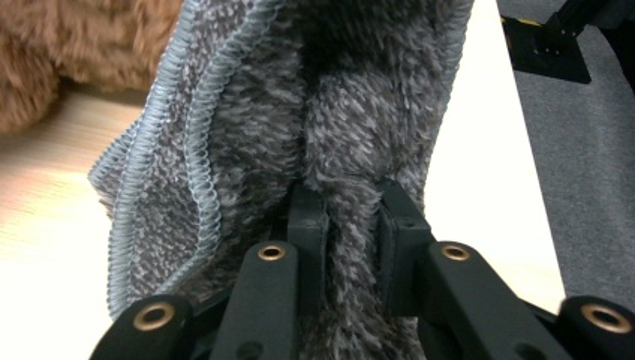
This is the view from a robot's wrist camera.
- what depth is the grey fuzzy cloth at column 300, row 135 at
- Approximately 3.4 inches.
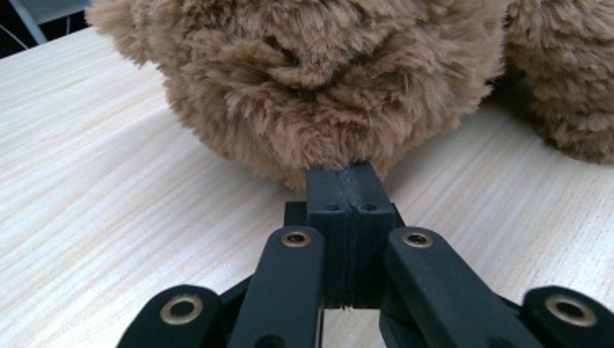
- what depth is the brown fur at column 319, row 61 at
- Approximately 3.7 inches.
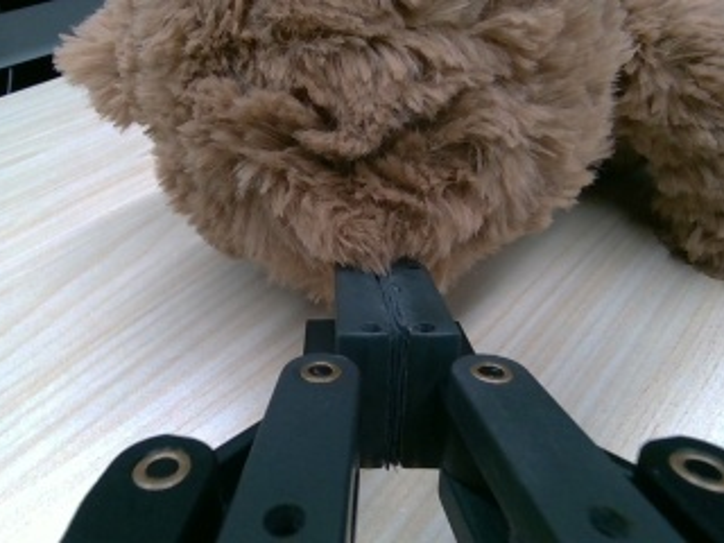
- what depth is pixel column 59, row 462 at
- Approximately 5.2 inches.
